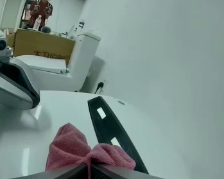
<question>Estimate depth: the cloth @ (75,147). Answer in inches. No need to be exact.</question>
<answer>roughly 4 inches</answer>
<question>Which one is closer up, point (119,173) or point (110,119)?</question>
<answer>point (119,173)</answer>
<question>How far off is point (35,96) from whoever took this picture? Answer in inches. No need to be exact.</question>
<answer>roughly 4 inches</answer>
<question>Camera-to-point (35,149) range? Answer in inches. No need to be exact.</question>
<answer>roughly 4 inches</answer>
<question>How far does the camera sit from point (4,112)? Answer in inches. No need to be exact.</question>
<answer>roughly 5 inches</answer>
